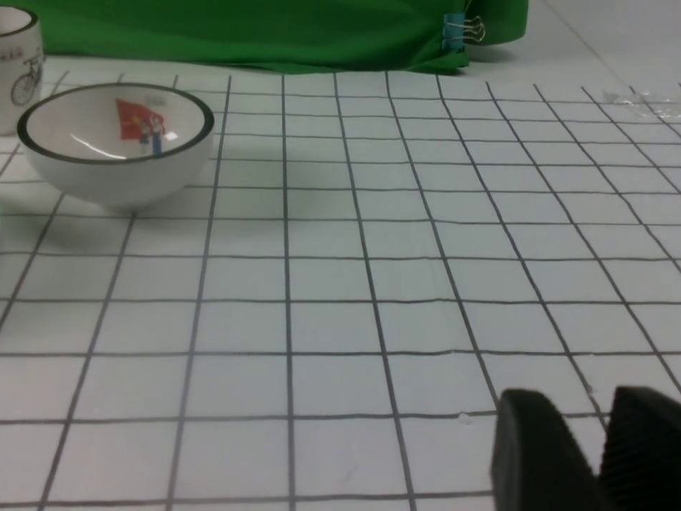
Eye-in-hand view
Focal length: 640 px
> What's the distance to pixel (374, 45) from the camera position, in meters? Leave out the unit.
0.618
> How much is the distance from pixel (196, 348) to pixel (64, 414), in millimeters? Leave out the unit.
65
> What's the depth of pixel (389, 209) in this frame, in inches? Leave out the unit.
17.0
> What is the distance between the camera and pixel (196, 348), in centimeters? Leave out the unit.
31.6
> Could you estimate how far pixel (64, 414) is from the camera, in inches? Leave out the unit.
11.0
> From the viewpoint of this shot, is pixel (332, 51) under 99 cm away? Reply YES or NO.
YES
